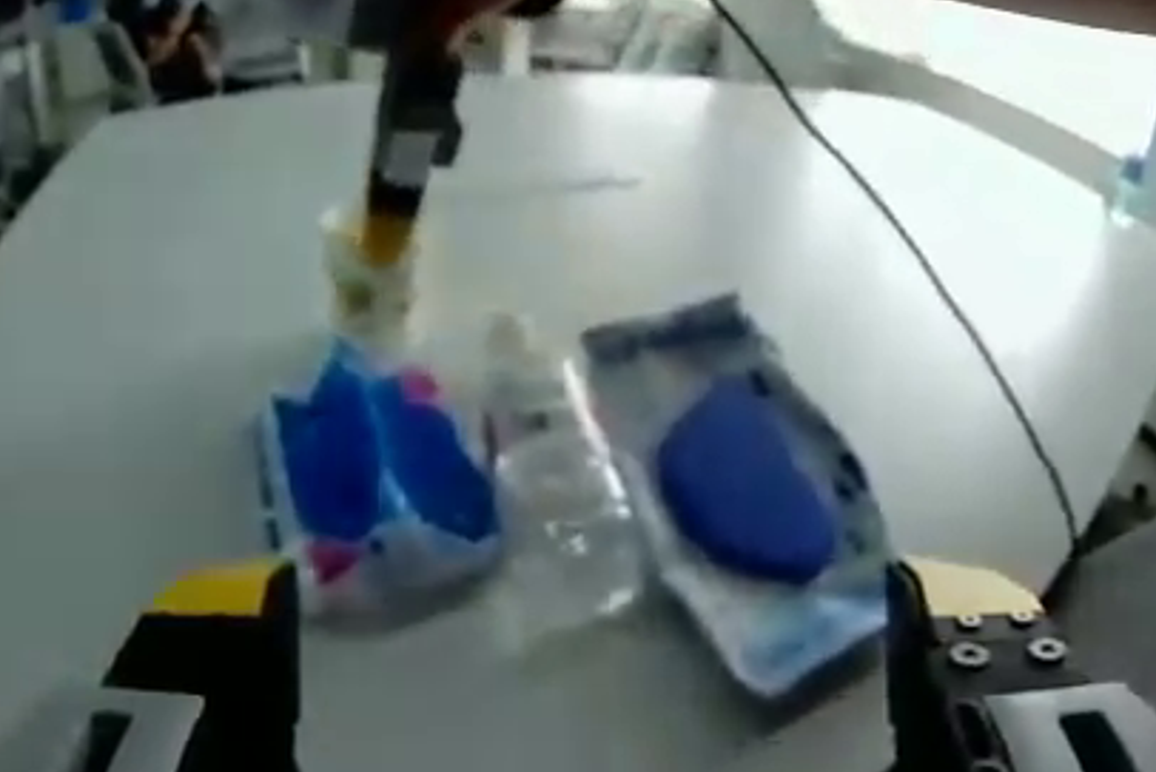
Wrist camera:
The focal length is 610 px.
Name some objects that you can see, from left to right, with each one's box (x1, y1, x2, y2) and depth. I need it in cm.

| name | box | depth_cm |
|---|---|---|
| grey chair | [88, 20, 157, 111] | 169.8 |
| blue tissue pack | [253, 342, 498, 612] | 22.3 |
| clear plastic bottle | [484, 316, 649, 647] | 23.7 |
| blue tissue pack | [584, 296, 891, 698] | 25.2 |

